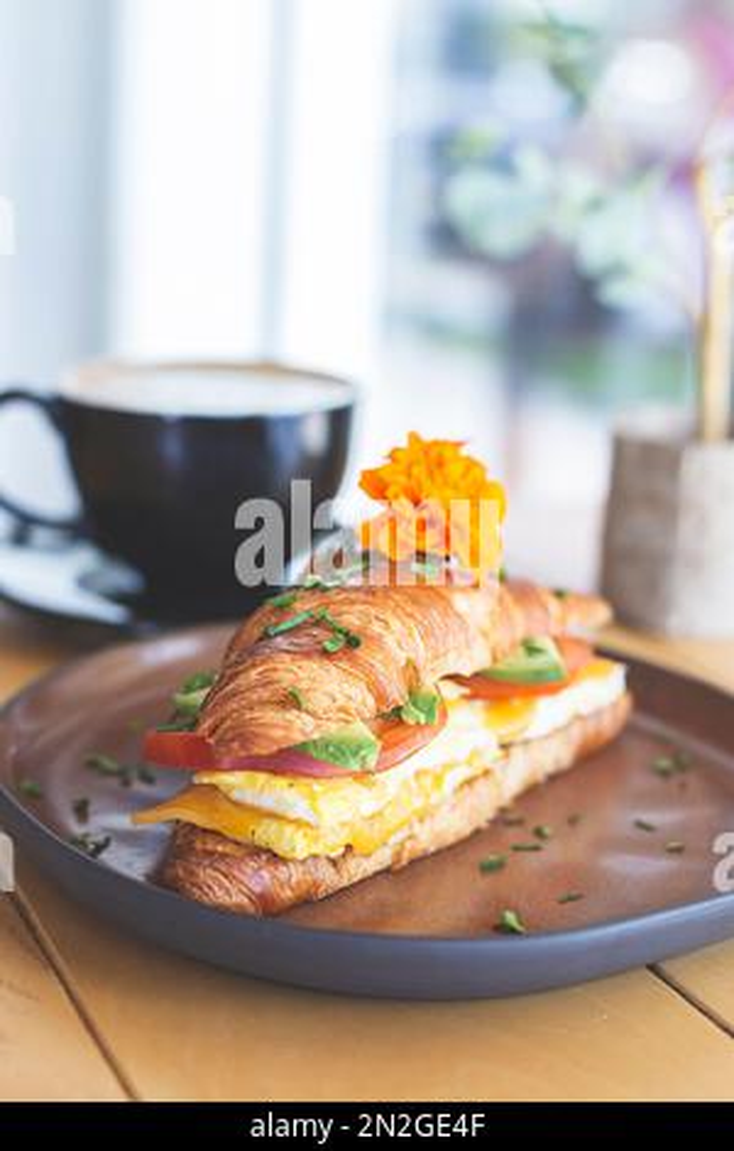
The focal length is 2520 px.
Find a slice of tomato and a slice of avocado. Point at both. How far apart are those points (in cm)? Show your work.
Slice of tomato: at (285, 757), depth ≈ 70.2 cm
Slice of avocado: at (346, 748), depth ≈ 70.3 cm
Offset across the image ≈ 1.7 cm
Depth offset = 70.3 − 70.2 = 0.1 cm
Straight-line distance = √(offset across the image² + depth offset²) = √(1.7² + 0.1²) = 1.7 cm
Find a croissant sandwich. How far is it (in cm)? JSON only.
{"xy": [375, 716], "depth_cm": 73.3}
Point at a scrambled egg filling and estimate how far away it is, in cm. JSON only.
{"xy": [382, 792], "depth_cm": 73.1}
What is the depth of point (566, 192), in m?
1.046
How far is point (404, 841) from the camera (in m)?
0.733
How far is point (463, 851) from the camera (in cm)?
75.4
